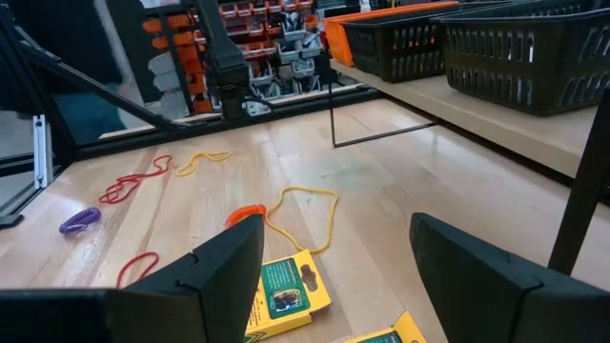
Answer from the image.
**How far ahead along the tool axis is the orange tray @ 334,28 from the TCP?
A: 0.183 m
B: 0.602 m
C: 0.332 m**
C

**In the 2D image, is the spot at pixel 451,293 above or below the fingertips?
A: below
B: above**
A

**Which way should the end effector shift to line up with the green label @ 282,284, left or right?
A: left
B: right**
A

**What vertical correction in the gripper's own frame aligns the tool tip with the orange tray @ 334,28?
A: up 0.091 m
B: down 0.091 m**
A

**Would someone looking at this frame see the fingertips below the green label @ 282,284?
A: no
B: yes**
A

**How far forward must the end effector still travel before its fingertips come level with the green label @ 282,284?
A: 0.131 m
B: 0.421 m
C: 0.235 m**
A

